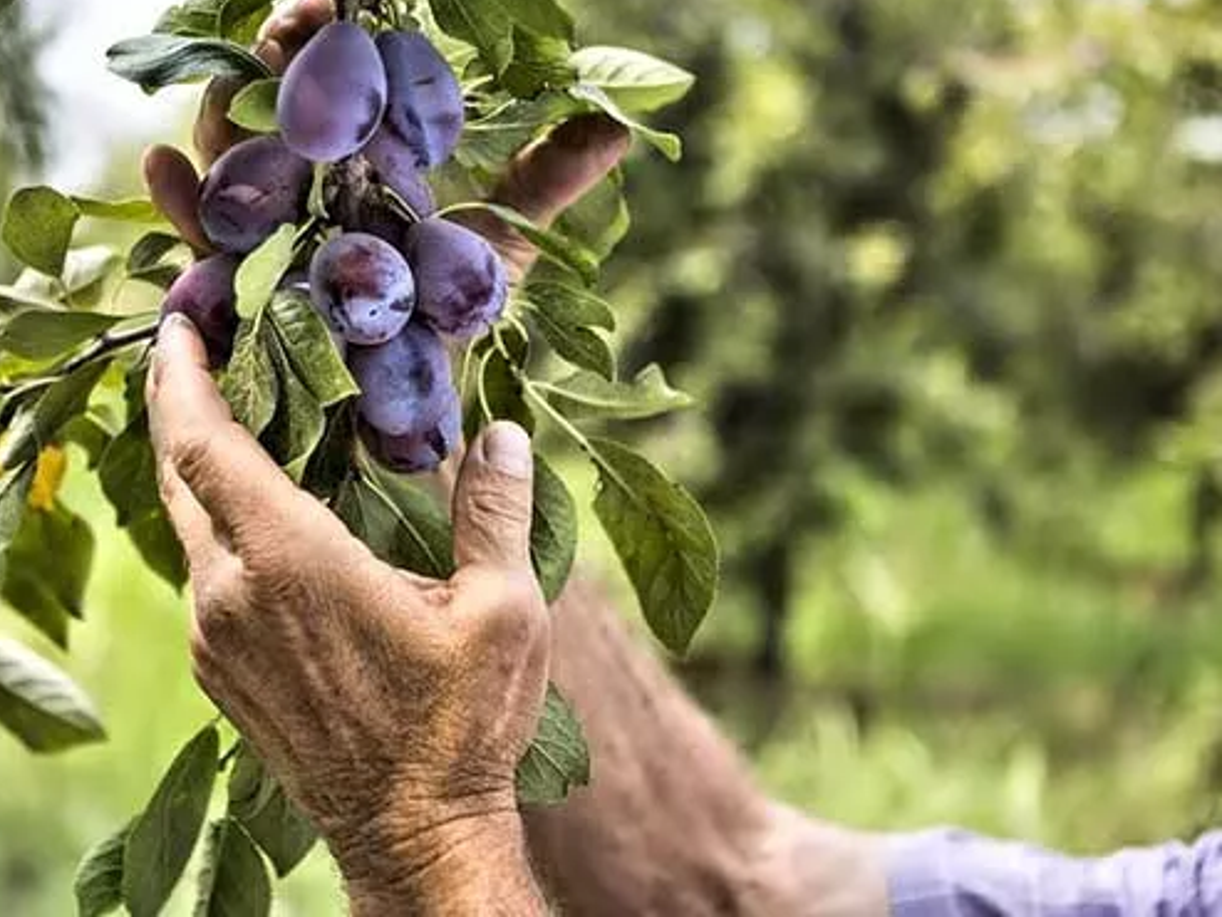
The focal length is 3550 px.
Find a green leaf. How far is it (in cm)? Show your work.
Position in the image: (658, 541)
Endpoints: (613, 442), (695, 630)
Apparent size = √((695 − 613)² + (630 − 442)²) = 205 px
Actual size ≈ 6.8 cm
Depth = focal length × actual size / apparent size = 3550 × 6.8 / 205 = 117.8 cm
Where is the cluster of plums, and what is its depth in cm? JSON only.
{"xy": [368, 236], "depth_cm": 103.9}
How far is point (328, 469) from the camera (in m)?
1.098
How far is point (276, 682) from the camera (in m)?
1.092
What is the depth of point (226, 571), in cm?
108.0
